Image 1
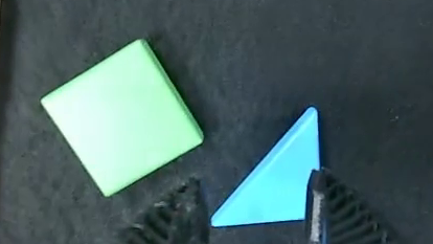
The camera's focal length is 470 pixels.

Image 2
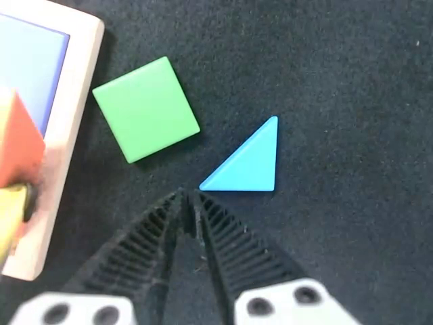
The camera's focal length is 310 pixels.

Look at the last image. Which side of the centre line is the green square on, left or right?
Left
